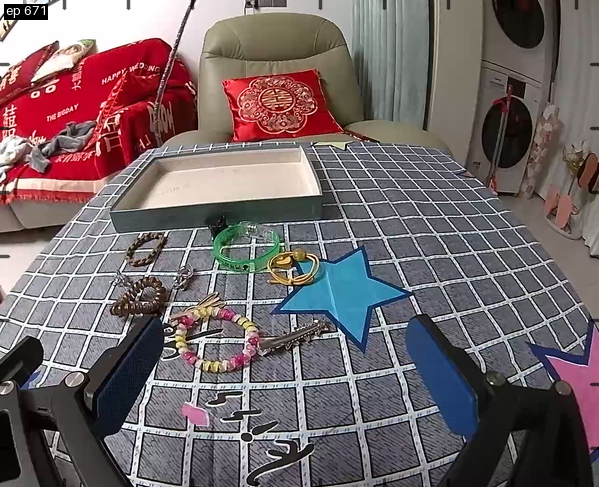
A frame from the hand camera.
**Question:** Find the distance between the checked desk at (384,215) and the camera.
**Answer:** 0.384 m

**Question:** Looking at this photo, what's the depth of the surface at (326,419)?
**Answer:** 0.172 m

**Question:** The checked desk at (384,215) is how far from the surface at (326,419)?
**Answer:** 0.283 m

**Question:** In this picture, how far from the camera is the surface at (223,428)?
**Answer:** 0.162 m

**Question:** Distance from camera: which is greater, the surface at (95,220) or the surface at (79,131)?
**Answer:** the surface at (79,131)

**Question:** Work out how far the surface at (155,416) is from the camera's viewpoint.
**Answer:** 0.162 m

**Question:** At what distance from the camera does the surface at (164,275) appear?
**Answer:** 0.286 m

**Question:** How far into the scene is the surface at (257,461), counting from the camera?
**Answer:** 0.145 m

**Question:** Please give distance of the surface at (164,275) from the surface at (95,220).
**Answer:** 0.221 m

